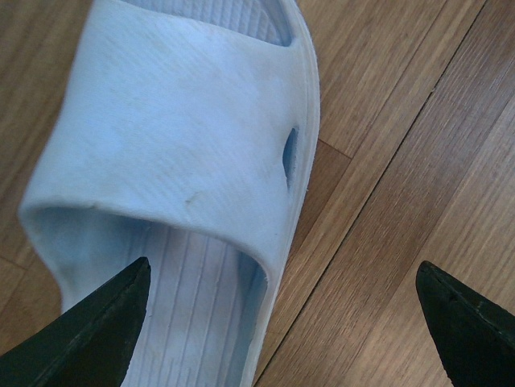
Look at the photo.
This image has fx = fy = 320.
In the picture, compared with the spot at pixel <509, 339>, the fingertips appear higher.
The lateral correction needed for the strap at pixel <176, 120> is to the left.
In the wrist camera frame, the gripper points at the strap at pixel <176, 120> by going up.
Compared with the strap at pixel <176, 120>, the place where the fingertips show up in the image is lower.
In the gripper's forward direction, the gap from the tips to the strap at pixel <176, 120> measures 0.4 inches.
